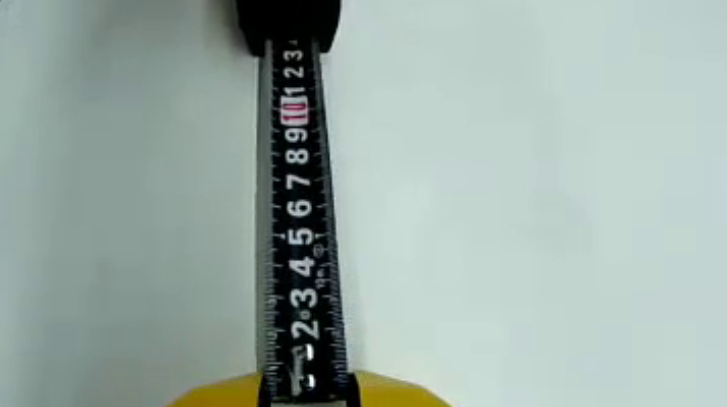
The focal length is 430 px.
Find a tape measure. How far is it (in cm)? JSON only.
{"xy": [302, 324], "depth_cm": 12.4}
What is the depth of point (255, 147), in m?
0.164
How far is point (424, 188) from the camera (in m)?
0.154
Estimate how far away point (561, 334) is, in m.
0.127
